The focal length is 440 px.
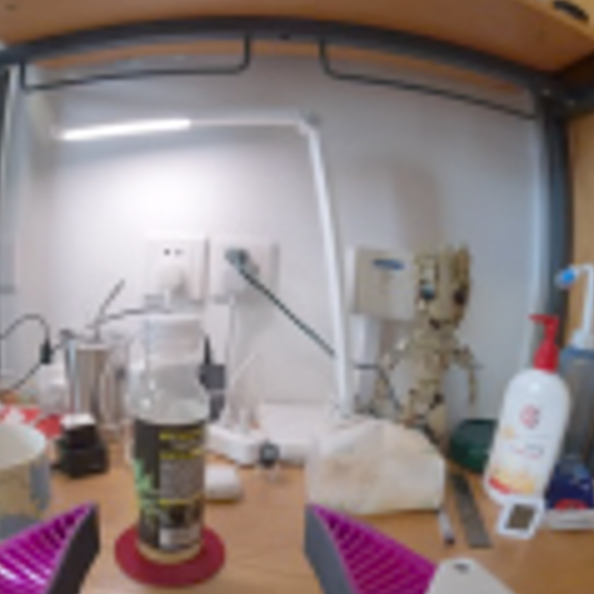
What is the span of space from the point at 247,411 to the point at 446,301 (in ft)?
0.982

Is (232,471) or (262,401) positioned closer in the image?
(232,471)

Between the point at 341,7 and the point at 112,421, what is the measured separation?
1.806 feet

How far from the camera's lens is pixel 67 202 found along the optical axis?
22.11 inches

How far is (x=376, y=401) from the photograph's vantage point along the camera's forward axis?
1.852 ft

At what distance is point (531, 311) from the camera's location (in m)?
0.610

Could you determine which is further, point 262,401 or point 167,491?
point 262,401

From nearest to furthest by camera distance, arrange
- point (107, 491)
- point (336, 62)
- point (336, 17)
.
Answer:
point (107, 491) → point (336, 17) → point (336, 62)

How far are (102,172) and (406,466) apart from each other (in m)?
0.538

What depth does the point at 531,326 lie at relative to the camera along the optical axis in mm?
610

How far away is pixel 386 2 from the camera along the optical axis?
1.258ft

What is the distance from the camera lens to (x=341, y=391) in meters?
0.535

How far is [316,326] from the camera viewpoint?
59.7 cm

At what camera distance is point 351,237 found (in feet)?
1.918

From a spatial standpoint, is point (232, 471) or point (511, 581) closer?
point (511, 581)

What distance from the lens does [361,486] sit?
378 millimetres

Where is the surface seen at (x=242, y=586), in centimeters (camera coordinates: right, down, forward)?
(-2.9, 20.7, 26.3)

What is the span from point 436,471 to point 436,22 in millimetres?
475

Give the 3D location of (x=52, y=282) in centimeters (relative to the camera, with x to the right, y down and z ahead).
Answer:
(-35.6, -2.8, 57.2)

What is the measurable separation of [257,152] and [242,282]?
0.584 ft

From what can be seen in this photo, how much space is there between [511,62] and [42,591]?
2.102 feet

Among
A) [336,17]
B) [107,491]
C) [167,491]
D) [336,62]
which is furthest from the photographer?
[336,62]

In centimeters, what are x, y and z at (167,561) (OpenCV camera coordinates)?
(-8.8, 19.6, 27.0)
